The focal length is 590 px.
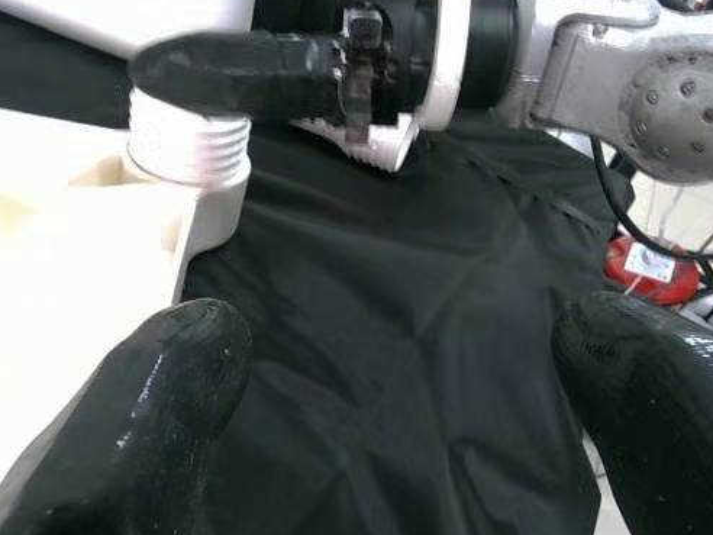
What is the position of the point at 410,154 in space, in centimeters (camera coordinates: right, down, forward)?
(3.8, -8.0, 42.1)

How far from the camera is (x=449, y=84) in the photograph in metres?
0.202

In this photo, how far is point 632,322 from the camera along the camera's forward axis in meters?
0.083

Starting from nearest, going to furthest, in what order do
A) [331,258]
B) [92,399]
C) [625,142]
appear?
[92,399] → [625,142] → [331,258]

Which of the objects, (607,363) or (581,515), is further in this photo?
(581,515)

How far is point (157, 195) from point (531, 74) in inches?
6.08

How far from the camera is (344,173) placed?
1.240ft

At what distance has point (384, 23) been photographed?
191mm

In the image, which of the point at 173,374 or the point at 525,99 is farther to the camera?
the point at 525,99

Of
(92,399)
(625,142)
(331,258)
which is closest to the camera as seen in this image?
(92,399)

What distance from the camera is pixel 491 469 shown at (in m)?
0.248

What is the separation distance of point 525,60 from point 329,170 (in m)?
0.182

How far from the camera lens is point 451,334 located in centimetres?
29.8

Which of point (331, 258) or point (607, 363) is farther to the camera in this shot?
point (331, 258)

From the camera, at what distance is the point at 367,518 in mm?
215

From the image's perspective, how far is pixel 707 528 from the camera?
0.062m

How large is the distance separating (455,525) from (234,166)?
174 mm

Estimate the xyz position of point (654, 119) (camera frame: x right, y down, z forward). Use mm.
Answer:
(103, -51, 205)

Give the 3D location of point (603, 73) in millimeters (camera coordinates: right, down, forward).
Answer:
(87, -68, 209)

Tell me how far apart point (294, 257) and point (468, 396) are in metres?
0.113

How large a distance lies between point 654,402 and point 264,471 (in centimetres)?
16.9

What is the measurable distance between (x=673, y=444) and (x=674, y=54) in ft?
0.575

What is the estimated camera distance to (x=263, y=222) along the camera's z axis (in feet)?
1.060
